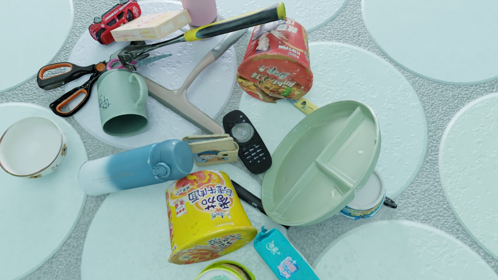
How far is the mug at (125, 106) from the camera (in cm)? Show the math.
Opposite edges: (122, 69), (122, 136)
Physical size across the line of sight ≈ 12.4 cm
Size in the image = 136 - 69 = 67 px
Focal length ≈ 360 px
Depth = focal length · physical size / size in the image = 360 · 12.4 / 67 = 66.6 cm
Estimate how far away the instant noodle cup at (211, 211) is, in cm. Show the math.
Opposite edges: (211, 170), (211, 259)
Physical size across the line of sight ≈ 14.3 cm
Size in the image = 259 - 170 = 89 px
Depth = focal length · physical size / size in the image = 360 · 14.3 / 89 = 57.8 cm
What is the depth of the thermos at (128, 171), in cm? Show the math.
Opposite edges: (78, 179), (193, 155)
Physical size across the line of sight ≈ 18.8 cm
Size in the image = √((193 - 78)² + (179 - 155)²) = 117 px
Depth = focal length · physical size / size in the image = 360 · 18.8 / 117 = 57.8 cm
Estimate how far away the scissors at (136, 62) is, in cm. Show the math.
Opposite edges: (108, 62), (171, 55)
Physical size across the line of sight ≈ 12.7 cm
Size in the image = √((171 - 108)² + (62 - 55)²) = 63 px
Depth = focal length · physical size / size in the image = 360 · 12.7 / 63 = 72.6 cm
